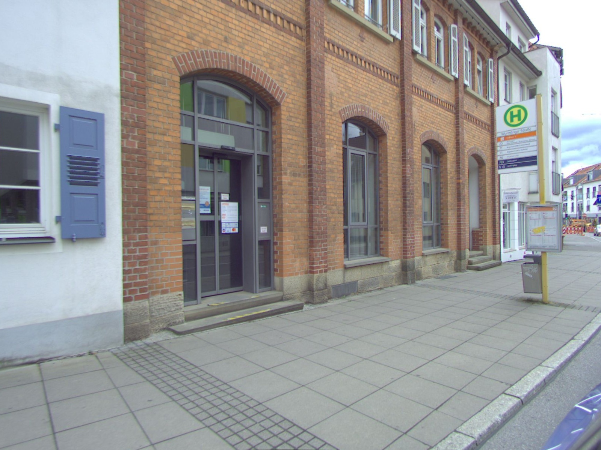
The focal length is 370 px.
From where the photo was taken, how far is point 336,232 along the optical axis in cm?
748

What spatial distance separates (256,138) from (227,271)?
10.8 feet

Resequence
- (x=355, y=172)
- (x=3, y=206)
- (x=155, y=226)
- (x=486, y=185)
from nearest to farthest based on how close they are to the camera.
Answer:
(x=3, y=206) < (x=155, y=226) < (x=355, y=172) < (x=486, y=185)

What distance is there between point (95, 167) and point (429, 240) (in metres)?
10.1

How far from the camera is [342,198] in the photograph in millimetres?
8579

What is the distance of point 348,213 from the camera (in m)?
8.16

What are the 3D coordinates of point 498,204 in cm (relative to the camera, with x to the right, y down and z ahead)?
(746, -73, 1433)

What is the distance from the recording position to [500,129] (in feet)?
26.0

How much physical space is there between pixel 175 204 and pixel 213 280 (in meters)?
2.81

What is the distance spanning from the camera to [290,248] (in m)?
6.50

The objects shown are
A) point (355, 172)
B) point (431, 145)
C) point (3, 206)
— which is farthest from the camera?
point (431, 145)

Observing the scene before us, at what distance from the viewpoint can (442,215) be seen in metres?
11.6

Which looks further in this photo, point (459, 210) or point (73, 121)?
point (459, 210)

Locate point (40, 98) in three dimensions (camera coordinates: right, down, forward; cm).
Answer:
(-266, -124, 371)

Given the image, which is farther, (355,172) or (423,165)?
(423,165)

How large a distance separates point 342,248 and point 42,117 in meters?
5.43

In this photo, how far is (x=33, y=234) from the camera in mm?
3757

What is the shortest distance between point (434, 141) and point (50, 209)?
33.3 feet

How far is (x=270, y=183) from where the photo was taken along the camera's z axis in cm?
657

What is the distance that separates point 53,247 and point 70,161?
0.88 metres

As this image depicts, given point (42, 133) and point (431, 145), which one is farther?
point (431, 145)

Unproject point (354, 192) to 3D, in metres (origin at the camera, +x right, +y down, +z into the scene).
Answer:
(1.27, -0.75, 8.91)

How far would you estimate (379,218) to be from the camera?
9.05 m
